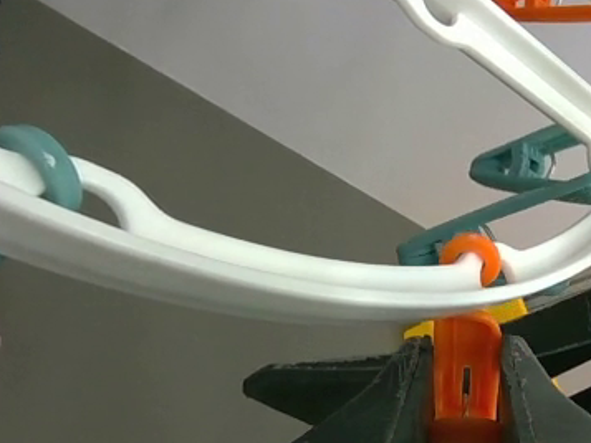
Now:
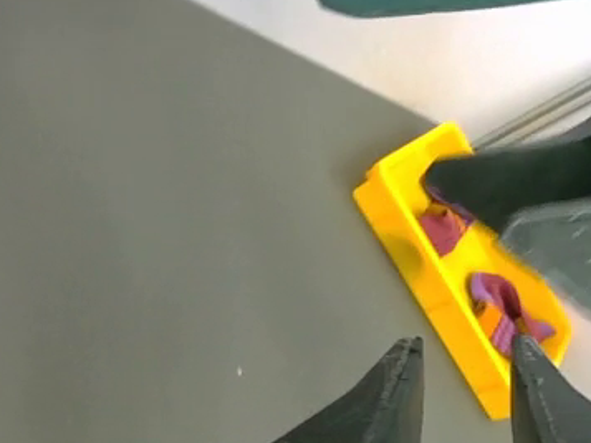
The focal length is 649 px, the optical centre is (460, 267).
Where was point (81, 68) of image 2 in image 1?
[187, 206]
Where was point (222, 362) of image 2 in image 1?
out of view
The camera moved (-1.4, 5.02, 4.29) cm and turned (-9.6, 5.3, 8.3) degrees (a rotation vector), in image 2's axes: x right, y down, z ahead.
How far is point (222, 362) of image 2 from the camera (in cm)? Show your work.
Same point in image 1: out of view, so can't triangulate
Estimated depth ≈ 54.3 cm
